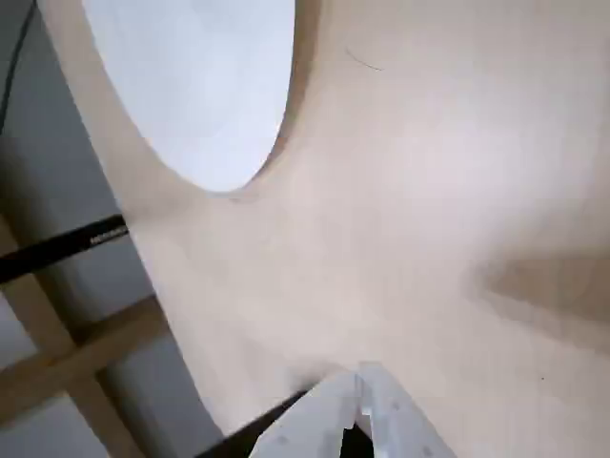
**Question:** How far from the camera would you say the spot at [460, 161] is?
1) 9.9 centimeters
2) 15.2 centimeters
3) 23.2 centimeters
**Answer:** 1

**Question:** Estimate depth: the spot at [380, 355].
1) 26.8 centimeters
2) 46.2 centimeters
3) 15.5 centimeters
**Answer:** 3

**Question:** The spot at [469, 17] or the spot at [339, 165], farther from camera?
1) the spot at [339, 165]
2) the spot at [469, 17]
**Answer:** 1

**Question:** Which one is farther, camera-wise: the spot at [427, 188] or the spot at [457, 379]?
1) the spot at [457, 379]
2) the spot at [427, 188]
**Answer:** 1

